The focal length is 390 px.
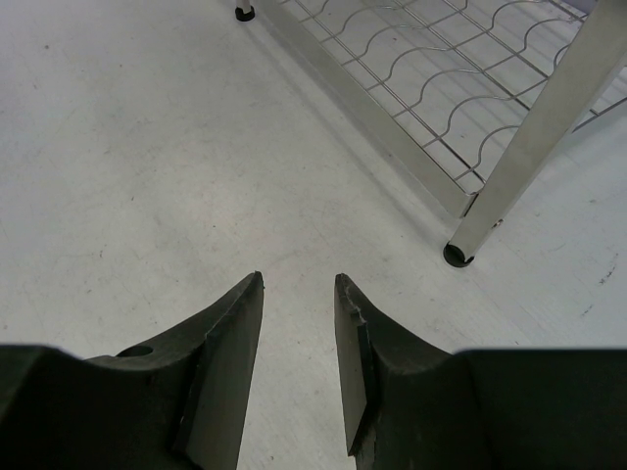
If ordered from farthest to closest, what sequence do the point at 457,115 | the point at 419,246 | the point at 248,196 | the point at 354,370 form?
1. the point at 457,115
2. the point at 248,196
3. the point at 419,246
4. the point at 354,370

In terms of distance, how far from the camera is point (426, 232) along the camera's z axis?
32.1 cm

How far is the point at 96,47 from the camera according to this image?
17.75 inches

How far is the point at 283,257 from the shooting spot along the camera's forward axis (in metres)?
0.316

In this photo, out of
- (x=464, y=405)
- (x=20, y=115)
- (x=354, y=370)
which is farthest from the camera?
(x=20, y=115)

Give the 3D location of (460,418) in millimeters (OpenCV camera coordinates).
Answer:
(13, 16, 34)

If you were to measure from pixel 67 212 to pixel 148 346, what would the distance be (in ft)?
1.083

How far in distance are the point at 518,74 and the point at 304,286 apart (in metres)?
0.298

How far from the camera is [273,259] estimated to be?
316mm

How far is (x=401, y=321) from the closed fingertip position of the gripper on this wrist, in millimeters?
162

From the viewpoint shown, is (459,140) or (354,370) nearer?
(354,370)

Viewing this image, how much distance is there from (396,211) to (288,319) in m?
0.131

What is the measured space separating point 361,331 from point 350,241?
0.764ft

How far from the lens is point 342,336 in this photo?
0.366 ft

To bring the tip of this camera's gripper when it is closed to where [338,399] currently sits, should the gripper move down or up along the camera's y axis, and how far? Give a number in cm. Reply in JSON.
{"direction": "down", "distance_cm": 9.3}

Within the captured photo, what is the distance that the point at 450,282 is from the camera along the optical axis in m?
0.300

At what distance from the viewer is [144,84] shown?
0.418 m

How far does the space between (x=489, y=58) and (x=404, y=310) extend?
10.83 inches

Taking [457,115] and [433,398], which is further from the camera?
[457,115]

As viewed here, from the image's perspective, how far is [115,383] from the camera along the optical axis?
0.044m

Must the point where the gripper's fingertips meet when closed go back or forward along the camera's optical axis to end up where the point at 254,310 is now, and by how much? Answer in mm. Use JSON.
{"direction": "back", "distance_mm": 19}

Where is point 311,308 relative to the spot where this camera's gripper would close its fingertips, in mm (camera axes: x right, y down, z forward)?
(4, 36, 146)

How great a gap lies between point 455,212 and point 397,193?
7.7 cm

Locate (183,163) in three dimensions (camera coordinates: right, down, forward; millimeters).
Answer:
(-124, -74, 365)

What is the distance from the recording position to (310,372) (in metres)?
0.274

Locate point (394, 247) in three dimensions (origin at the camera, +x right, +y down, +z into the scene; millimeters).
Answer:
(66, 5, 316)
